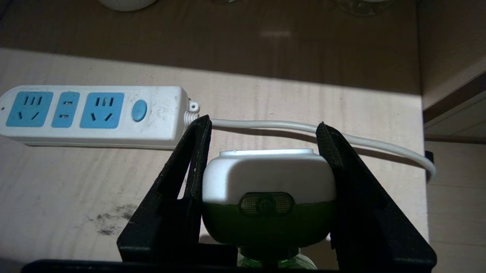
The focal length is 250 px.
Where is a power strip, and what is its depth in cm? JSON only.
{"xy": [125, 116], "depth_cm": 21.2}
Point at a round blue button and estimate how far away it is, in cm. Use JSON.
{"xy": [139, 110], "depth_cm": 21.3}
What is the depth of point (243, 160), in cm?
8.1
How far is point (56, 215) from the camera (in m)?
0.220
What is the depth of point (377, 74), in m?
0.241
